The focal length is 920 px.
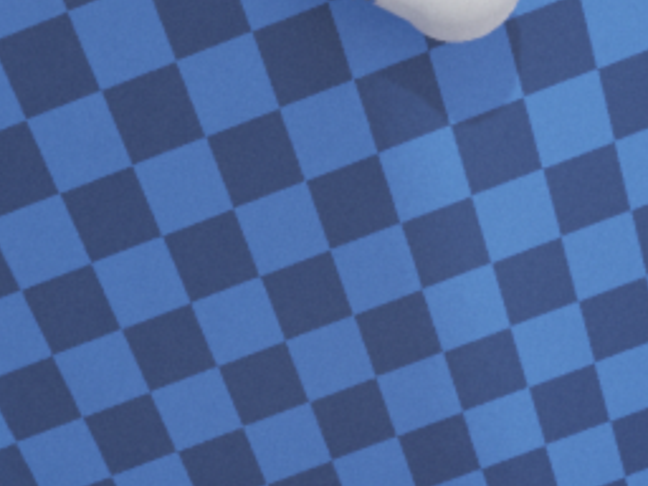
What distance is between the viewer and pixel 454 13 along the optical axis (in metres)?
0.205

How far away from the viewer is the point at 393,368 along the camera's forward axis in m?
0.255

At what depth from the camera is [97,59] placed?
0.723 ft

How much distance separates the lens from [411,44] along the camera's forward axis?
9.12 inches

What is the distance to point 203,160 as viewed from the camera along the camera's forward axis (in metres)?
0.231

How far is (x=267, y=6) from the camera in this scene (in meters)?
0.224
